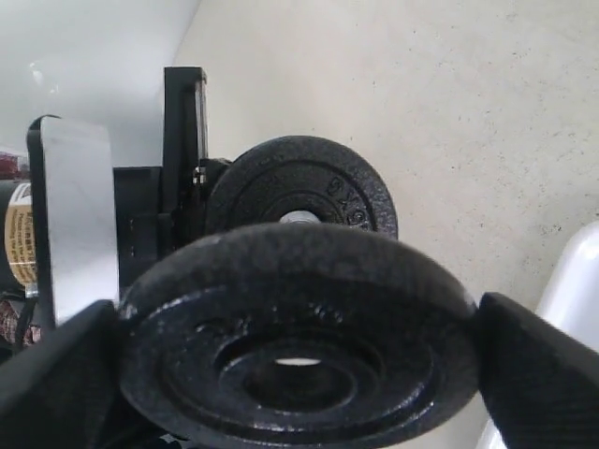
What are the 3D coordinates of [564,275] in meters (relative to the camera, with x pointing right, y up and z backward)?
(0.149, -0.039, -0.260)

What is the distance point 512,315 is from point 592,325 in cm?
19.5

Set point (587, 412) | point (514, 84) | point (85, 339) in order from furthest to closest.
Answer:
1. point (514, 84)
2. point (85, 339)
3. point (587, 412)

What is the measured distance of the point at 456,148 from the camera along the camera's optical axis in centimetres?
34.2

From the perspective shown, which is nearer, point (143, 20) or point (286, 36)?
point (286, 36)

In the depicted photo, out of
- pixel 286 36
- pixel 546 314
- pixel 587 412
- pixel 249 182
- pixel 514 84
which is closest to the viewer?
pixel 587 412

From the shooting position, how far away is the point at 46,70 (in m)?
0.735

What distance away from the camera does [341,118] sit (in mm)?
445

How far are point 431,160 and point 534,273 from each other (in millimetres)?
113

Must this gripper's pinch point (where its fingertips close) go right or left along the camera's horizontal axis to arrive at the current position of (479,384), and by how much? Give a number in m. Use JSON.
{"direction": "right", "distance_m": 0.043}

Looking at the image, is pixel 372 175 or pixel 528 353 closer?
pixel 528 353

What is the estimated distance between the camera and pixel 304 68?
0.505m

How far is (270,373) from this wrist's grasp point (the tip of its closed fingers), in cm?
1.5

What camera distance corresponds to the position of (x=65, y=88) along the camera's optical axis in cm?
76.4

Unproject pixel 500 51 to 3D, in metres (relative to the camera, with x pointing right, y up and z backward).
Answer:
(0.144, 0.110, -0.331)

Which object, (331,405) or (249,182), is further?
(249,182)

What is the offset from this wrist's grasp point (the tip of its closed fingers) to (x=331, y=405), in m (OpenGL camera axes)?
(0.007, -0.018, 0.000)

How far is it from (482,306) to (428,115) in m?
0.279

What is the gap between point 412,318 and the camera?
0.325 feet

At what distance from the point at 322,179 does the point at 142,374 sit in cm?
10.8

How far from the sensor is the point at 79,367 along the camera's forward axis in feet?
0.307

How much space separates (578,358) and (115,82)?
82.7 centimetres

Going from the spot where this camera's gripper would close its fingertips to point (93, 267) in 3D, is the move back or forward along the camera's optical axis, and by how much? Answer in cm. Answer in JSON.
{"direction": "forward", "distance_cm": 5.9}

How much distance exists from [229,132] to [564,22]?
1.317 feet

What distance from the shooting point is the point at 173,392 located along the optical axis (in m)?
0.115

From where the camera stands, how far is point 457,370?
0.108 meters

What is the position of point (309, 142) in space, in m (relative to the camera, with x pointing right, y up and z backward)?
(0.005, 0.026, -0.191)
